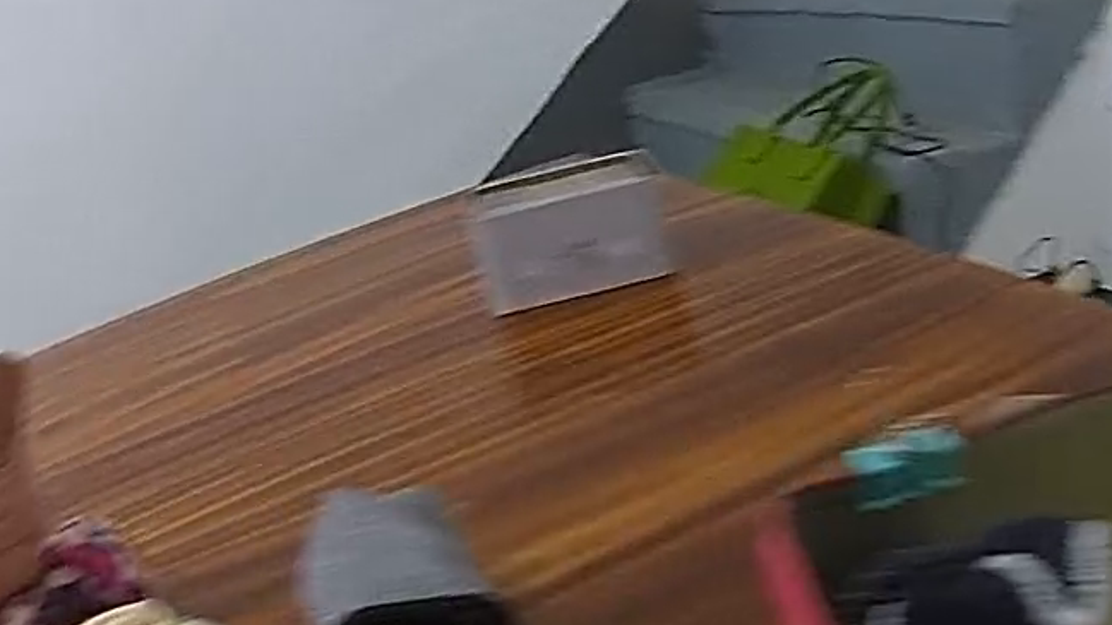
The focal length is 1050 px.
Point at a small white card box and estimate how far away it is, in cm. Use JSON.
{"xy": [576, 242], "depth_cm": 58.6}
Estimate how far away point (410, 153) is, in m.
2.01
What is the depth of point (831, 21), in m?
1.67
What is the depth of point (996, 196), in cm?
137.7
